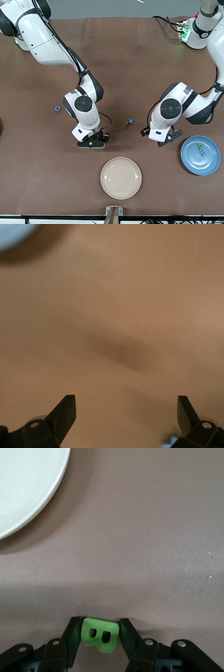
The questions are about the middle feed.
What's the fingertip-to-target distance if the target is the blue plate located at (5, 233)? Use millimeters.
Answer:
201
